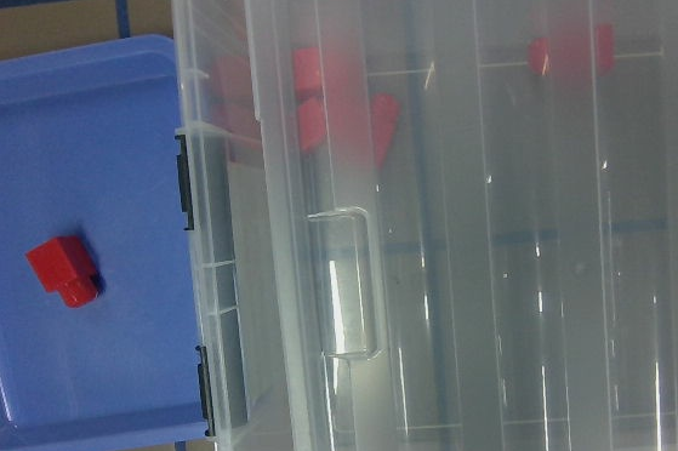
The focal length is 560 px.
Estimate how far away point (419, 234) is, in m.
0.47
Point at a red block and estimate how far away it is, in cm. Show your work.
Location: (62, 263)
Endpoints: (48, 240), (84, 303)
Size in the image = sqrt((84 - 48)^2 + (303 - 240)^2) = 73 px
Real size: about 5.8 cm
Depth = focal length * real size / size in the image = 560 * 5.8 / 73 = 44.5 cm
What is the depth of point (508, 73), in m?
0.46
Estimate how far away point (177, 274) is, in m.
0.49
